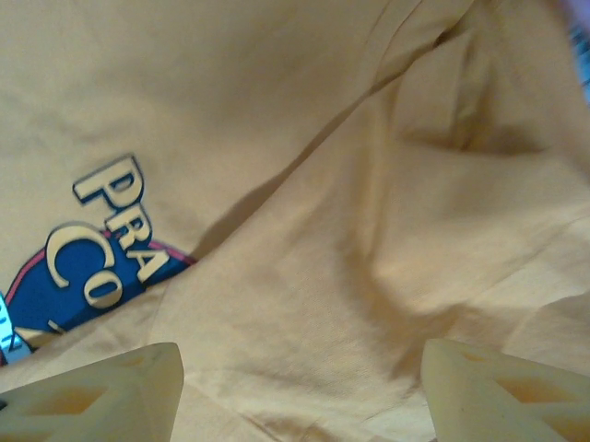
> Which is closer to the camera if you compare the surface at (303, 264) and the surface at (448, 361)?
surface at (448, 361)
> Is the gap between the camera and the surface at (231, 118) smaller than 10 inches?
yes
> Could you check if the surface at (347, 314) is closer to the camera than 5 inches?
no
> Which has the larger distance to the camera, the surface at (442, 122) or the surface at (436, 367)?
surface at (442, 122)
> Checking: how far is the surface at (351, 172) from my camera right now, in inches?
6
